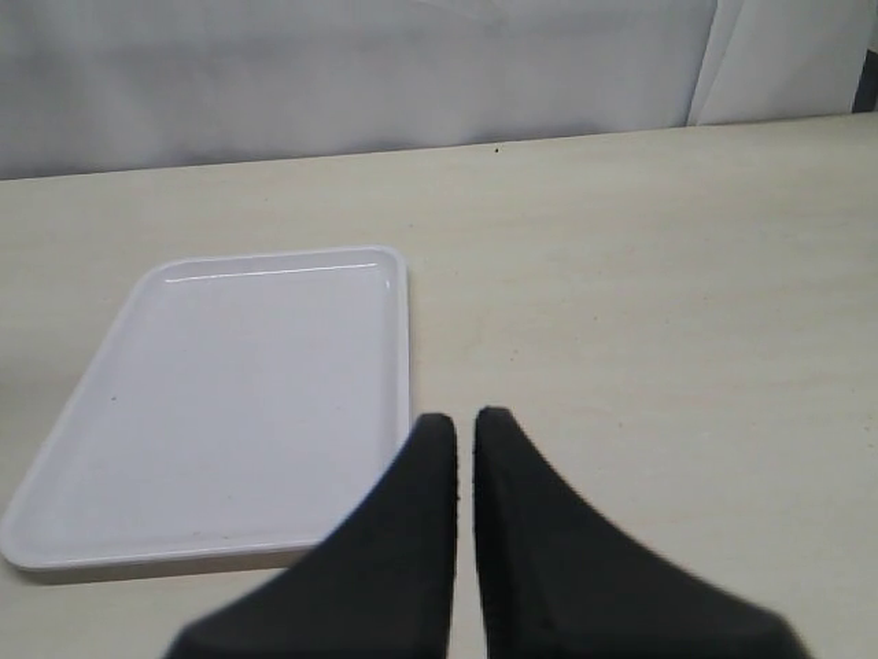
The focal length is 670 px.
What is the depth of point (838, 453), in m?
0.355
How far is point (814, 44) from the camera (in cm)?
68.8
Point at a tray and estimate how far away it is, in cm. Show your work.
Location: (235, 398)
Endpoints: (54, 425), (409, 400)
Size in pixels = sqrt((409 - 54)^2 + (425 - 400)^2) = 356 px
Actual size: about 20.3 cm
Depth = focal length * actual size / size in pixels = 670 * 20.3 / 356 = 38.2 cm
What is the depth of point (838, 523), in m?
0.321
